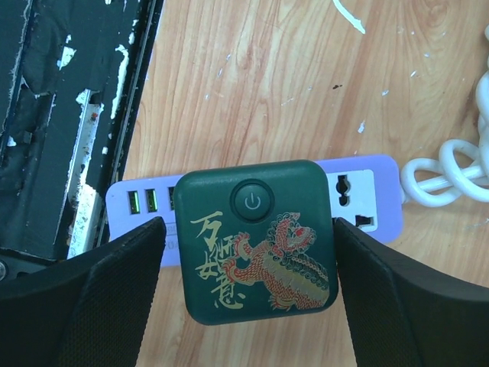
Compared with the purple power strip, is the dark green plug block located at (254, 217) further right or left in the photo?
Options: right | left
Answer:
right
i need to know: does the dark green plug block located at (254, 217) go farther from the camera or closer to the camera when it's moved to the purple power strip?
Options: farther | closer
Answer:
farther
